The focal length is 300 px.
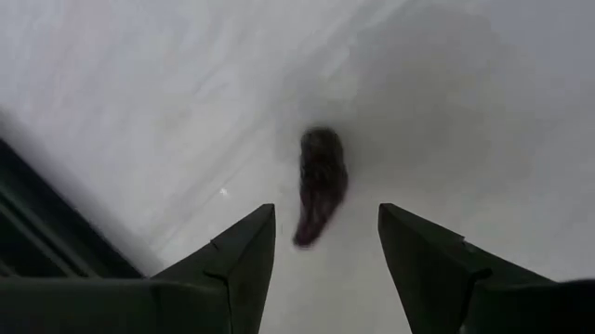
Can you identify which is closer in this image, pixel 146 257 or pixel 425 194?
pixel 425 194

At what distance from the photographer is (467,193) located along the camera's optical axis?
0.390 ft

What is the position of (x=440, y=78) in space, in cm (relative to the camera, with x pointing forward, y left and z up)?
(10.8, -5.0, 3.3)

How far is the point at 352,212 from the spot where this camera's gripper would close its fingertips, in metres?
0.028

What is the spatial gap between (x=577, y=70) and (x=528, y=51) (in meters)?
0.016

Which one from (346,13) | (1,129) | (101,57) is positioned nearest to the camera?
(346,13)

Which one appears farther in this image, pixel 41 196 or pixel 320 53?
pixel 41 196

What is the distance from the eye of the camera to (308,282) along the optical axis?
0.501ft

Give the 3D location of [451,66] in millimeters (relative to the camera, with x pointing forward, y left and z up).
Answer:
(106, -54, 37)

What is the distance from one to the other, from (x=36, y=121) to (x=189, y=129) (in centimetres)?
9.5

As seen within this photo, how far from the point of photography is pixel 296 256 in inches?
5.87

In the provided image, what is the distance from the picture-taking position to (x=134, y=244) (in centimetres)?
17.5

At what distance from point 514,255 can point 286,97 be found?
114mm

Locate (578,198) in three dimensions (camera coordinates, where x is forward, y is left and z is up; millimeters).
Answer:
(109, -102, -10)

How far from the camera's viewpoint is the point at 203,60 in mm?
128

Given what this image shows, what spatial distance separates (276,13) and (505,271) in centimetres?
10.9

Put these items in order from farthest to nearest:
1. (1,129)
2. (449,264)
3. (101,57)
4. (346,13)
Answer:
1. (1,129)
2. (101,57)
3. (346,13)
4. (449,264)

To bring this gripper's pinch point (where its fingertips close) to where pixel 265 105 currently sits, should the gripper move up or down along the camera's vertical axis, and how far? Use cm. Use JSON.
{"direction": "up", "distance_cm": 4.7}

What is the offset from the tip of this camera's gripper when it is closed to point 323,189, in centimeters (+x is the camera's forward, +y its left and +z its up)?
(0.9, 0.1, 1.2)

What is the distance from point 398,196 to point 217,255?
0.084 metres

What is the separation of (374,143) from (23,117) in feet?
0.615

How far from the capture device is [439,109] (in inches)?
4.38

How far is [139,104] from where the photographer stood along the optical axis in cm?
14.3

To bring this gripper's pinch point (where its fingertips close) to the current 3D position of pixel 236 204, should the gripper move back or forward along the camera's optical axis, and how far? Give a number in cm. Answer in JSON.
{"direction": "forward", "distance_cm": 3.8}

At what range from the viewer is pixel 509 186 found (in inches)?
4.49

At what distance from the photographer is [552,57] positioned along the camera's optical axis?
9.8cm
